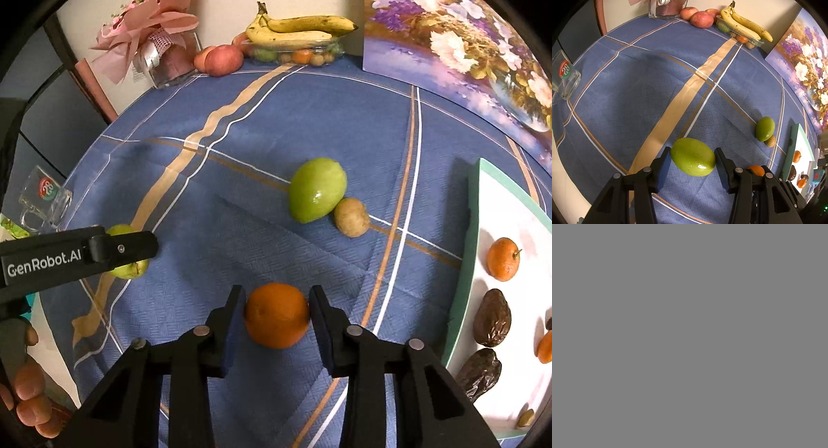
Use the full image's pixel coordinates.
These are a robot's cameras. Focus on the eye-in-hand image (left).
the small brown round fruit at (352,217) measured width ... 26 millimeters
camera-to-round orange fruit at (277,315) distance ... 101 millimeters
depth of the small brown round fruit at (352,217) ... 128 millimeters
